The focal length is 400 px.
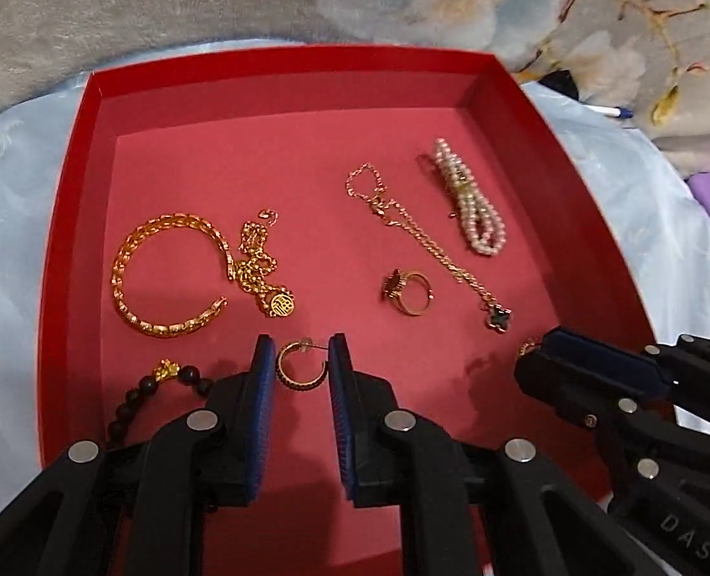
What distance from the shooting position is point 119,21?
0.191 m

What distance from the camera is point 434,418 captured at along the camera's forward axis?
0.164 metres

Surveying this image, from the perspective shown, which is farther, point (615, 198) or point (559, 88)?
point (559, 88)

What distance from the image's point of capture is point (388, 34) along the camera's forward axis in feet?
0.860

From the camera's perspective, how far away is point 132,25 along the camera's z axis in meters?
0.200

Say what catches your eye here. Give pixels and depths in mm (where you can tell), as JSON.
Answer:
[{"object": "gold ring", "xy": [409, 291]}, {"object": "red tray", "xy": [62, 275], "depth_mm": 116}, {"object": "pearl strand", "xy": [470, 204]}, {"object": "black bead bracelet", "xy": [166, 384]}, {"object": "gold bracelet", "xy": [166, 275]}, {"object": "gold hoop earring", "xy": [302, 373]}]

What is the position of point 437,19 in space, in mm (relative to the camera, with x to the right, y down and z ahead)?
(72, -205, 252)

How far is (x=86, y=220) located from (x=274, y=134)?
0.377 ft

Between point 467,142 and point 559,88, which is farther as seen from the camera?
point 559,88

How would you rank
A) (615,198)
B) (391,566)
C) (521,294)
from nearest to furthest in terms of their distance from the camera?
1. (391,566)
2. (521,294)
3. (615,198)

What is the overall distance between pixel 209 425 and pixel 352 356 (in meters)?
0.095

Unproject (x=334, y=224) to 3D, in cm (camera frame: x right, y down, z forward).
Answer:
(-1.0, -3.1, 19.2)

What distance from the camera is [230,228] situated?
0.180 meters

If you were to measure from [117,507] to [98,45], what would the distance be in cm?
29.9

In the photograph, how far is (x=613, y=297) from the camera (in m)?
0.168

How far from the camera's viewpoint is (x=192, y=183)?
0.185 m

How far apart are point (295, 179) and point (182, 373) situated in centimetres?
11.3

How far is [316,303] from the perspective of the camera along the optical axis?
174mm
